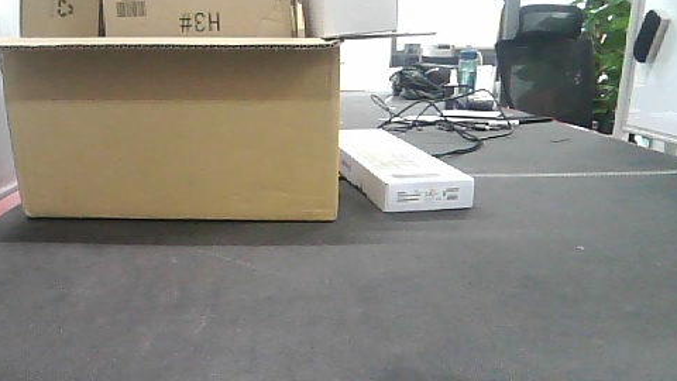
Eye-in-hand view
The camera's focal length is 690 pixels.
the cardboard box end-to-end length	43.6cm
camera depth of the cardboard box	92.5cm
